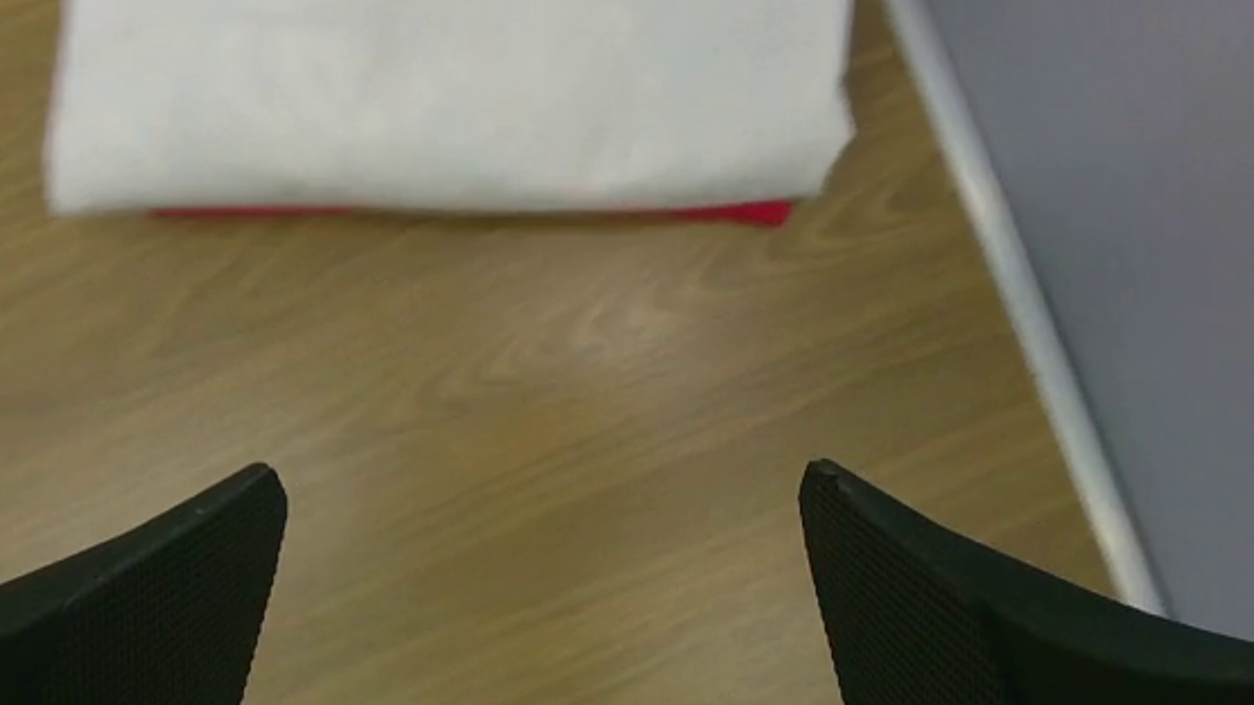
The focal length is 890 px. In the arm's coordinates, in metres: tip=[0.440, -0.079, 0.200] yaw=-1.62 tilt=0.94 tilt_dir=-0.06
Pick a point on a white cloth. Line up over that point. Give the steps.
White cloth: pixel (369, 12)
Going straight down, the gripper lands at: (553, 453)
Gap right in the image ≈ -0.056 m
Gap up in the image ≈ 0.141 m
Image right, in the arm's axes = (cos(yaw), sin(yaw)) = (cos(-1.62), sin(-1.62)) = (-0.049, -0.999)
Image up, in the arm's axes = (-sin(yaw), cos(yaw)) = (0.999, -0.049)
Move = gap right * image right + gap up * image up = -0.056 * (-0.049, -0.999) + 0.141 * (0.999, -0.049) = (0.144, 0.049) m
Goal = tip + move = (0.440, -0.079) + (0.144, 0.049) = (0.584, -0.030) m
Distance to move = sqrt(0.144^2 + 0.049^2) = 0.152 m
Lined up before moving (within 0.02 m)? 0.152 >= 0.02, so no
